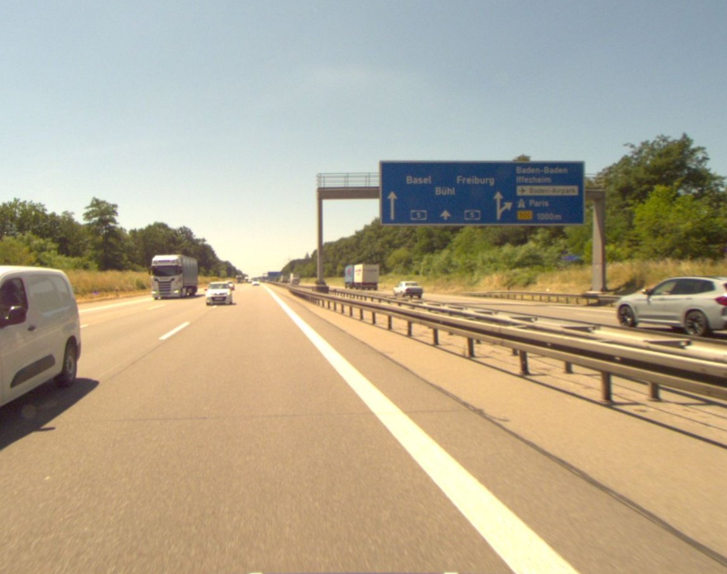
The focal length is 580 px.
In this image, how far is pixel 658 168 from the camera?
2553 inches

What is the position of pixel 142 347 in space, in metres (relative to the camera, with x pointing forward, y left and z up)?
(13.67, 5.64, -1.53)

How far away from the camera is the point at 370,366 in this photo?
10.6m

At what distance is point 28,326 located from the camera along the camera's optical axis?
254 inches

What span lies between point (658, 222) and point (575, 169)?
1680 centimetres

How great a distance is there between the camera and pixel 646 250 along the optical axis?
55293 millimetres

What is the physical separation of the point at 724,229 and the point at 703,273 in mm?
27651

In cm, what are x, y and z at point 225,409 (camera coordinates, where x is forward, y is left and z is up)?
(719, 184, -157)

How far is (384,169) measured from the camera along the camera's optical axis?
135 ft

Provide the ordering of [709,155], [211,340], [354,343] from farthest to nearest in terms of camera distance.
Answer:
[709,155], [211,340], [354,343]

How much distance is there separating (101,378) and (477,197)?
3601 centimetres

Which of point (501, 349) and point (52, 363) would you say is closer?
point (52, 363)

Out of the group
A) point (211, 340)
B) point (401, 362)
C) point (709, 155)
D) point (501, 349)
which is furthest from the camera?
point (709, 155)

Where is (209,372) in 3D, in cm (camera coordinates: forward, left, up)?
(994, 282, -153)

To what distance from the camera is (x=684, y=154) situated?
6622 centimetres

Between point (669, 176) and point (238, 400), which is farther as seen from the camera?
point (669, 176)

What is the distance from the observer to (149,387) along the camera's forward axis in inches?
337

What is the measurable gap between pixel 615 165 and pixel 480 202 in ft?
140

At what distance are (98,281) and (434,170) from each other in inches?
1365

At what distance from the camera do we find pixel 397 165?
1623 inches

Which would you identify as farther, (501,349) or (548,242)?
(548,242)

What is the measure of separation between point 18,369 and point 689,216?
60200 millimetres

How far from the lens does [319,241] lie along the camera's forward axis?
40.4 m
